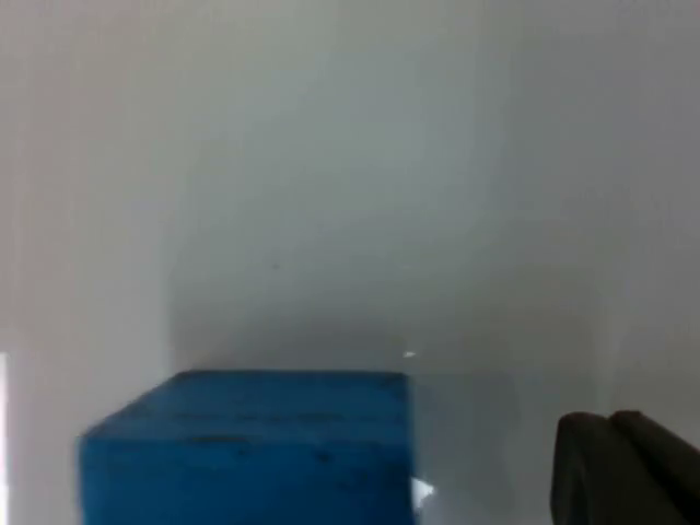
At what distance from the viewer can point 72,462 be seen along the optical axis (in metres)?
0.151

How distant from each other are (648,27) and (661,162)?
0.089 feet

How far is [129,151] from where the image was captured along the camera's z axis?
0.146 m

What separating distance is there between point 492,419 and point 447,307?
26 millimetres

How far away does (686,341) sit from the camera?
13.8 cm

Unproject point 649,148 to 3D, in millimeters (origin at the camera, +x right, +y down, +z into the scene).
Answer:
(61, -27, 137)

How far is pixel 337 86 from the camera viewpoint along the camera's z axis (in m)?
0.142

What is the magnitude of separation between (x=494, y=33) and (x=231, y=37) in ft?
0.181

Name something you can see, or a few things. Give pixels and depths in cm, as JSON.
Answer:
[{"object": "blue cube", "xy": [253, 451], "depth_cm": 9.8}]

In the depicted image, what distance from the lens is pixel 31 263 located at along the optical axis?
15.0cm

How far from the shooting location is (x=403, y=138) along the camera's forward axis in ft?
0.462

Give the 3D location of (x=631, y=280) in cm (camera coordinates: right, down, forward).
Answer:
(5.8, 0.0, 13.8)

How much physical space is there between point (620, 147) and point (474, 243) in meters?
0.035

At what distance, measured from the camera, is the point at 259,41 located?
0.468 feet

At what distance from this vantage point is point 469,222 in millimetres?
141
